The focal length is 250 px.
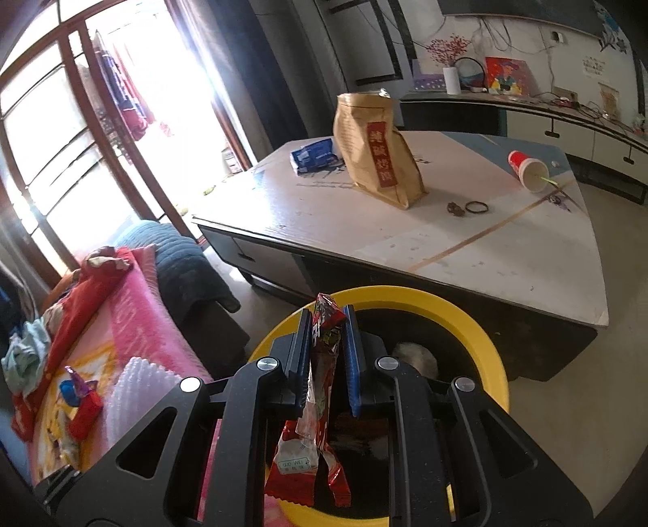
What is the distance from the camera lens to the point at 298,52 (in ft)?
4.839

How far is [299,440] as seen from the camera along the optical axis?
0.282ft

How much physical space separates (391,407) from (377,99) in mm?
488

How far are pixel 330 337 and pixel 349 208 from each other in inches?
19.84

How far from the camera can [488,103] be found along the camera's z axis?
1031mm

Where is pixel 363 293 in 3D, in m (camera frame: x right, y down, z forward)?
(0.045, 0.042, 0.287)

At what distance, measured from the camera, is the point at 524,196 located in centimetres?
41.6

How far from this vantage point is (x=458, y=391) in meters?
0.061

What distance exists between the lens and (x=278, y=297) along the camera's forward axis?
1052 mm

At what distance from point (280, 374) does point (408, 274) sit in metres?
0.353

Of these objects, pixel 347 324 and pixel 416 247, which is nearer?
pixel 347 324

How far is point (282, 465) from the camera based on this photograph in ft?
0.258

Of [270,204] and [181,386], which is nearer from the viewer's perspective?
[181,386]

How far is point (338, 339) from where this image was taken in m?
0.108

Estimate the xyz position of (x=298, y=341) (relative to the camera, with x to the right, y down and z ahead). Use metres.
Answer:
(-0.010, 0.033, 0.095)

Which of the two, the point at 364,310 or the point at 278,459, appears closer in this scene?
the point at 278,459

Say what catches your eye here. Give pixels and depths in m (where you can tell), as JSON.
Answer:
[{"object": "blue packet", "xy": [314, 156], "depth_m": 0.821}, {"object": "low table", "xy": [446, 243], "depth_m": 0.407}, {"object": "yellow trash bin", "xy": [492, 349], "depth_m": 0.182}, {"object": "small ring", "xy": [476, 208]}, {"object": "red snack wrapper", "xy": [320, 405], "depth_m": 0.091}, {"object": "brown paper bag", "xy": [377, 150], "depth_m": 0.448}]

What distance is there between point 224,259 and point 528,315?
108.5 centimetres
